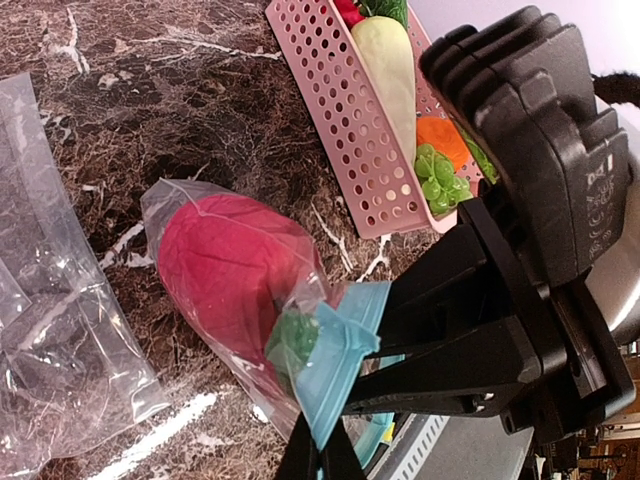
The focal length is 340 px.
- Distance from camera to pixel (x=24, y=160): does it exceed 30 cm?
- Nope
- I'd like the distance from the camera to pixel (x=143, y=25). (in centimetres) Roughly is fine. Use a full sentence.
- The distance from the camera to pixel (x=143, y=25) is 22 cm.
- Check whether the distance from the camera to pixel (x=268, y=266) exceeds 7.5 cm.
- Yep
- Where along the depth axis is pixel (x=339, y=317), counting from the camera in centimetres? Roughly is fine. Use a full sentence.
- Measured from the camera, pixel (x=339, y=317) is 10 cm away.
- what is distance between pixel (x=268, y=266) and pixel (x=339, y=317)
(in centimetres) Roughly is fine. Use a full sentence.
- The straight-line distance between pixel (x=268, y=266) and pixel (x=339, y=317) is 3 cm.
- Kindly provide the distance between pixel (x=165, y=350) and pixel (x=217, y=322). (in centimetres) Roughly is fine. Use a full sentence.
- The Euclidean distance from pixel (x=165, y=350) to pixel (x=217, y=322) measures 10 cm.
